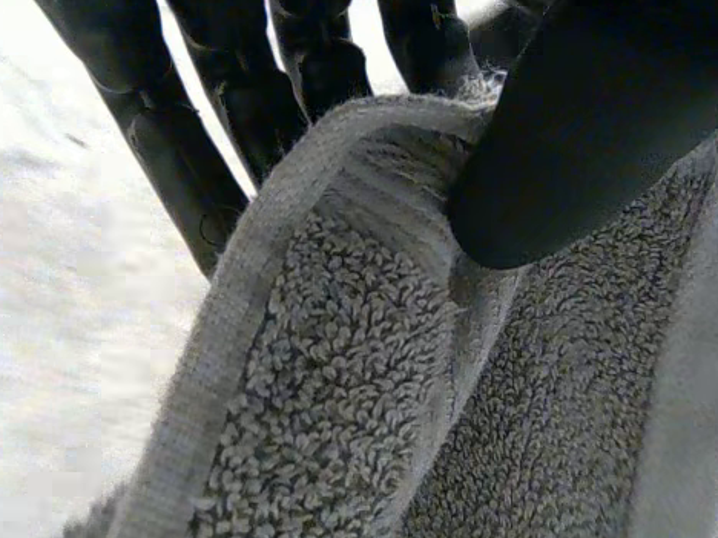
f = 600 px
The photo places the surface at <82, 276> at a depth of 66.0 centimetres.
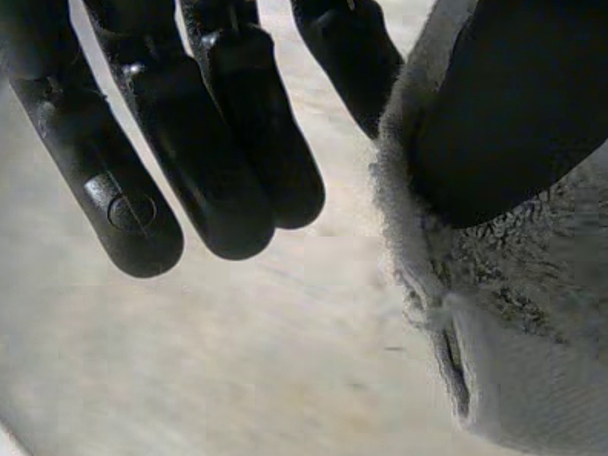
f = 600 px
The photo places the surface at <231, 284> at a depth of 70.5 centimetres.
